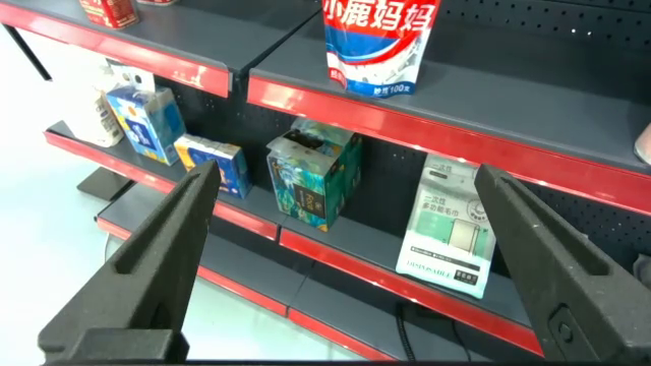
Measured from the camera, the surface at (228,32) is 54.8 cm away.
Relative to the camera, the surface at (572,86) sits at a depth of 44.1 cm.
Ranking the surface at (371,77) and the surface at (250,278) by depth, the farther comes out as the surface at (250,278).
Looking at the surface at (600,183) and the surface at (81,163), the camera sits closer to the surface at (600,183).
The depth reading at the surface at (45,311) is 115.4 cm.
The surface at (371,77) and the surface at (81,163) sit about 170.9 cm from each other.
